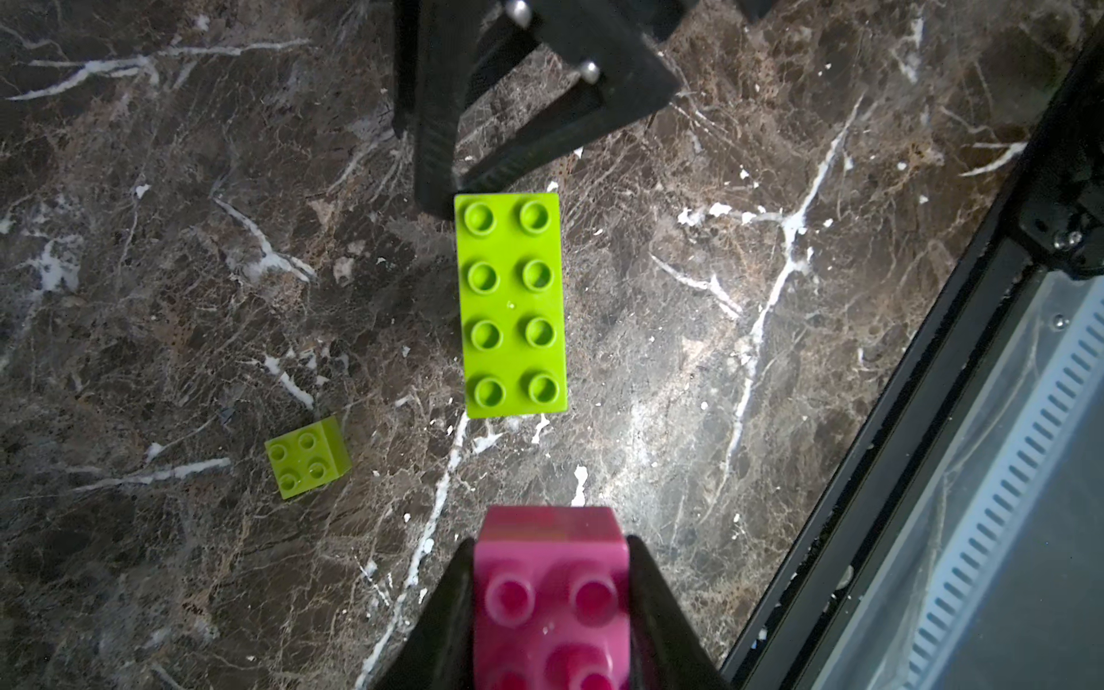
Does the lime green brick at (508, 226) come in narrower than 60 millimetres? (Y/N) Y.
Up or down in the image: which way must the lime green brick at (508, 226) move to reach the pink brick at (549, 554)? Down.
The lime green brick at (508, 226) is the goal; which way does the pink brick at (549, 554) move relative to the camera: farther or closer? Farther.
